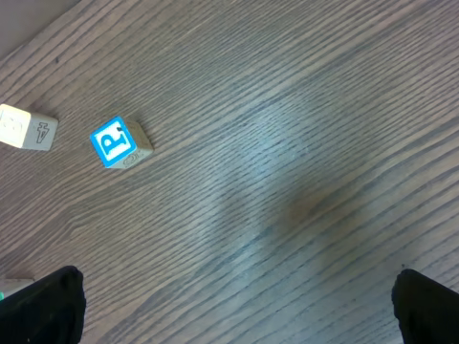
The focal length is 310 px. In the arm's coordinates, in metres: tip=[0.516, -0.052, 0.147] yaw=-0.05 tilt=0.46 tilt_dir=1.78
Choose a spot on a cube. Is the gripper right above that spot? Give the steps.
Cube: at (24, 129)
Where the gripper would land: (270, 217)
Offset right in the image ~ -0.195 m
Offset up in the image ~ 0.067 m
Image right, in the arm's axes = (cos(yaw), sin(yaw)) = (cos(-0.05), sin(-0.05)) = (0.999, -0.050)
Image up, in the arm's axes = (-sin(yaw), cos(yaw)) = (0.050, 0.999)
Move = offset right * image right + offset up * image up = -0.195 * (0.999, -0.050) + 0.067 * (0.050, 0.999) = (-0.191, 0.077) m
Goal = tip + move = (0.516, -0.052) + (-0.191, 0.077) = (0.325, 0.025) m
Length of the move = sqrt((-0.191)**2 + 0.077**2) = 0.206 m
Lined up (within 0.02 m)? 0.206 >= 0.02, so no
